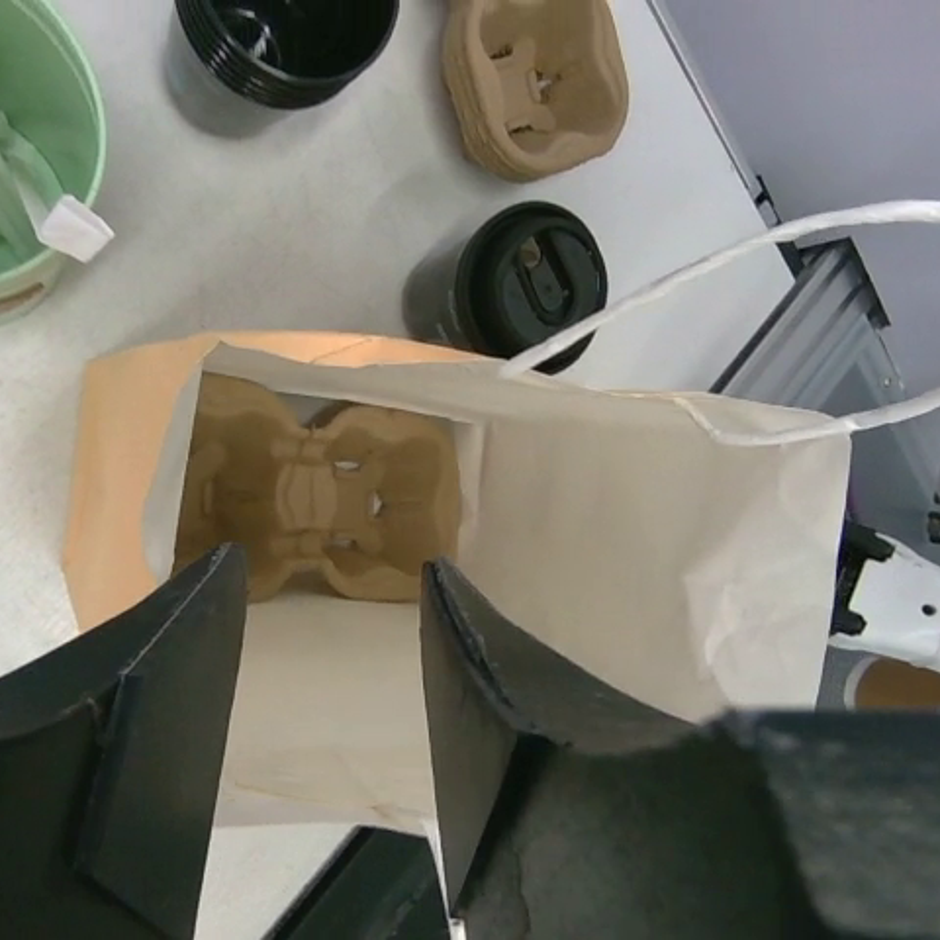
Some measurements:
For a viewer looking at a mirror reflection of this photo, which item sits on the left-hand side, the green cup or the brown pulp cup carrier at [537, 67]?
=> The brown pulp cup carrier
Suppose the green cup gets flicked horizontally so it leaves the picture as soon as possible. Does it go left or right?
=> Left
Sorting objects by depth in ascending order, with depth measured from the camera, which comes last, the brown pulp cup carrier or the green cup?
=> The brown pulp cup carrier
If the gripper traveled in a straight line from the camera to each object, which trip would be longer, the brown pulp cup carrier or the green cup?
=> The brown pulp cup carrier
